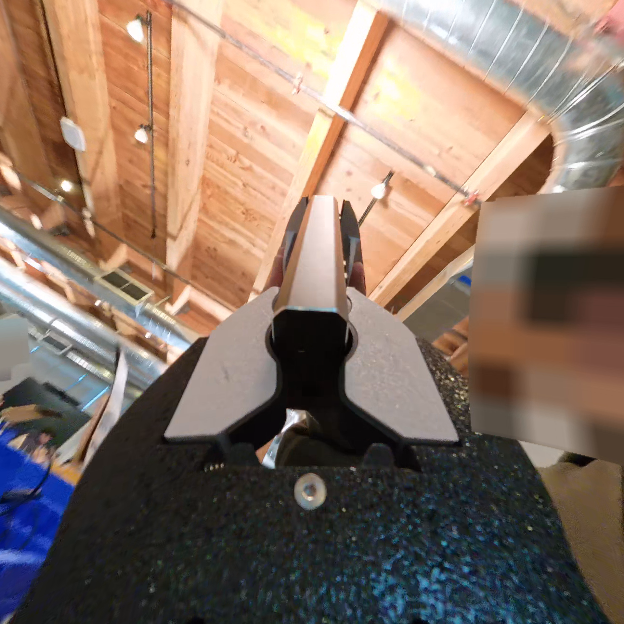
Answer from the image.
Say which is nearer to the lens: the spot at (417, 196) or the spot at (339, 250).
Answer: spot at (339, 250)
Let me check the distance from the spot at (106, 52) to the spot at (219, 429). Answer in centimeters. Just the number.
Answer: 418
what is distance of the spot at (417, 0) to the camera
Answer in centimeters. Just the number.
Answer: 120
